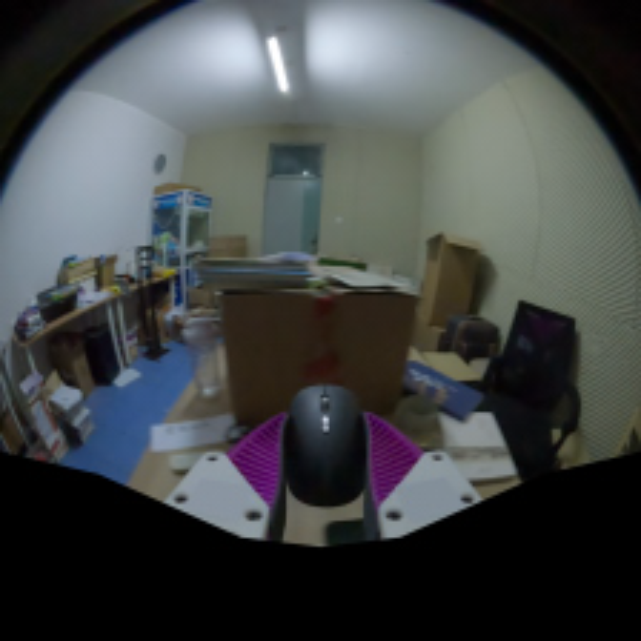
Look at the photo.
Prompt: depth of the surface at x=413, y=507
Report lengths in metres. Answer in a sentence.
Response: The camera is 0.06m from the surface at x=413, y=507.

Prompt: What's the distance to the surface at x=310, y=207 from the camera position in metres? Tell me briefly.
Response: Around 3.44m.

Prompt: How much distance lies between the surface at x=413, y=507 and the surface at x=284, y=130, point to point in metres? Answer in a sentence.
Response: My estimate is 4.34m.

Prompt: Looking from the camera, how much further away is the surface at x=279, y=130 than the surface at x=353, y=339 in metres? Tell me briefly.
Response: 2.57m farther.

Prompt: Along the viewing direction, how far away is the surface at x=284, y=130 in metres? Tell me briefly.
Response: About 3.08m.

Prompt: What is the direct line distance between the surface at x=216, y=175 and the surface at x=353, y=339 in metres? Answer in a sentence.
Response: It's about 3.99m.

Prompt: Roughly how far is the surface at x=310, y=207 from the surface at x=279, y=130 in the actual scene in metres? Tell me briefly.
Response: Straight line: 1.49m.

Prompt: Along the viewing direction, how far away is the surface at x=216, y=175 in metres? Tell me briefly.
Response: About 3.24m from the camera.

